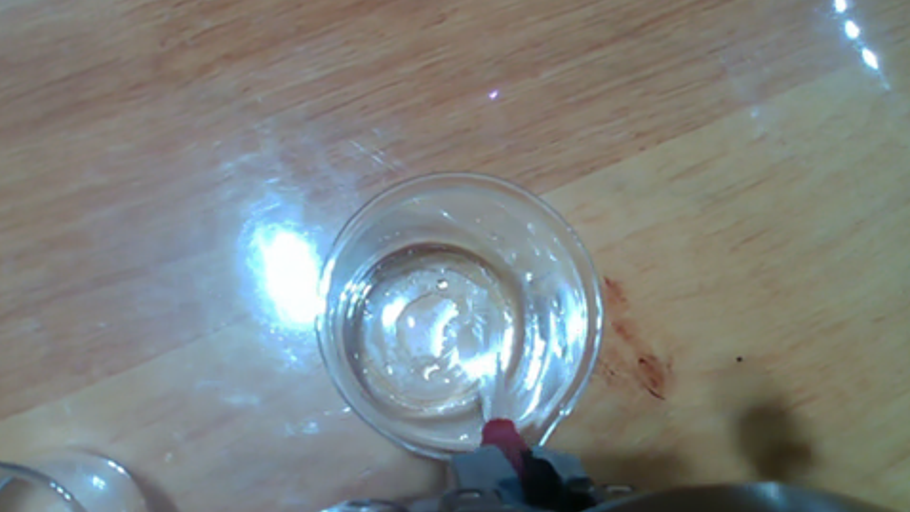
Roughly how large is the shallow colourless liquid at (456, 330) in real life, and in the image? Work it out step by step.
Actual span ≈ 6.9 cm
Opposite edges: (345, 330), (520, 330)
Span in the image = 520 − 345 = 175 px
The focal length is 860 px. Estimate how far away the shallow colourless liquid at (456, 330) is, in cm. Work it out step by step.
Depth = focal length × actual span / span in the image = 860 × 6.9 / 175 = 33.9 cm
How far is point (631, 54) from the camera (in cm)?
35.2
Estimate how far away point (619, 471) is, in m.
0.336
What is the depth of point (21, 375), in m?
0.336
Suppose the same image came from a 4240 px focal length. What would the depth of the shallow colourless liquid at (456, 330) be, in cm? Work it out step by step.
Depth = focal length × actual span / span in the image = 4240 × 6.9 / 175 = 167.2 cm
